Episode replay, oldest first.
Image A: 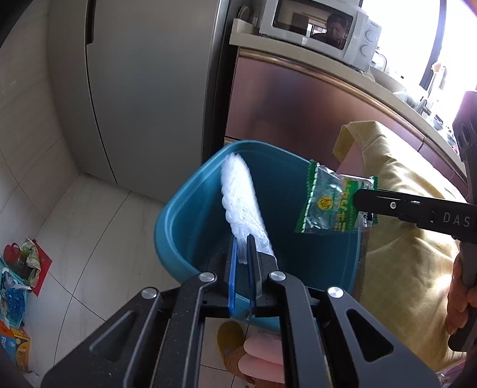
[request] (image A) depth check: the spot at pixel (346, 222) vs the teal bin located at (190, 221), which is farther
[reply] The teal bin located at (190, 221).
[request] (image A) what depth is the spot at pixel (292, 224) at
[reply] 293 mm.
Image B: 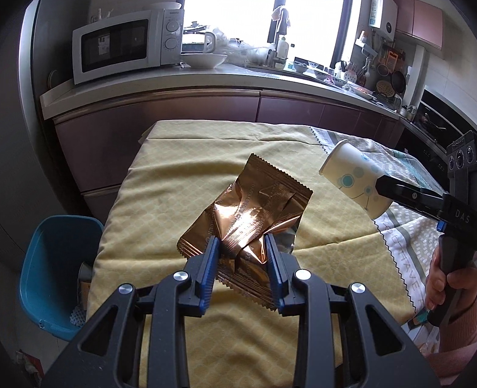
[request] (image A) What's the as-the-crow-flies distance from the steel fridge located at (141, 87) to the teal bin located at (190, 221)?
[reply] 508 mm.
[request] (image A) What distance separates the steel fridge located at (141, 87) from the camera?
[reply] 458 mm.
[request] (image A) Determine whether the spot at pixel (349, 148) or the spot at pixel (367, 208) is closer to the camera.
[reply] The spot at pixel (367, 208).
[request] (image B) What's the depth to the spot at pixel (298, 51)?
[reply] 1109 mm.
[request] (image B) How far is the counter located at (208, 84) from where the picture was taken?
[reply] 493 mm.
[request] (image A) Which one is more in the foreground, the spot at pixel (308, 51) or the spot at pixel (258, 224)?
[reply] The spot at pixel (258, 224).
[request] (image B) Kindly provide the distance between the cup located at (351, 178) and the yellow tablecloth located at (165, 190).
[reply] 209 mm.
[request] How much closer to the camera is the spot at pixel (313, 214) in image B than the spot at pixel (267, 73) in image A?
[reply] 223 mm.
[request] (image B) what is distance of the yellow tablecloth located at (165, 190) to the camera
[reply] 223 mm.
